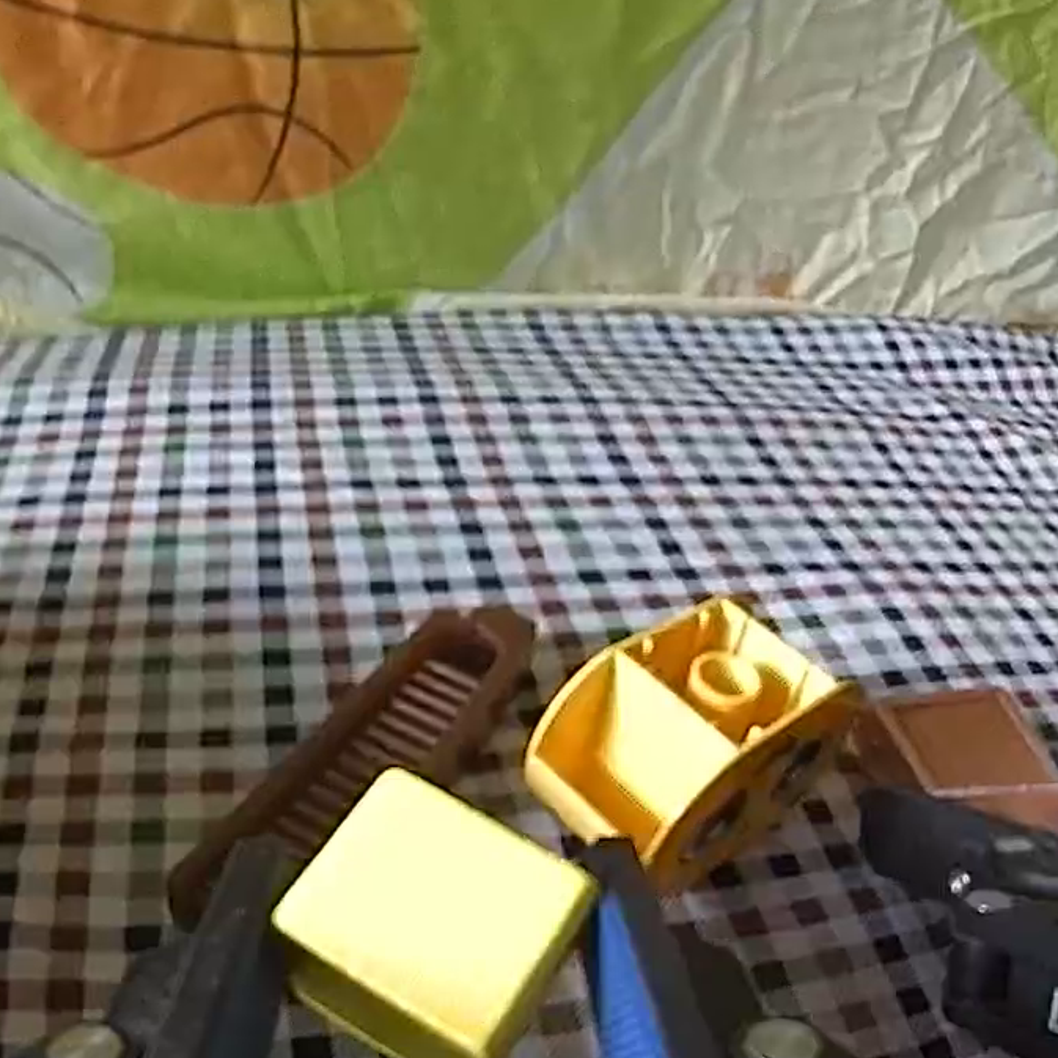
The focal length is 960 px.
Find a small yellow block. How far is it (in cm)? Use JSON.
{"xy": [429, 923], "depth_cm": 10.1}
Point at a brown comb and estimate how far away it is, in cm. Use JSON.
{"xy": [429, 703], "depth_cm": 19.3}
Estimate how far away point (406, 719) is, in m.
0.190
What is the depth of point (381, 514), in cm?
26.5
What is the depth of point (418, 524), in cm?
26.4
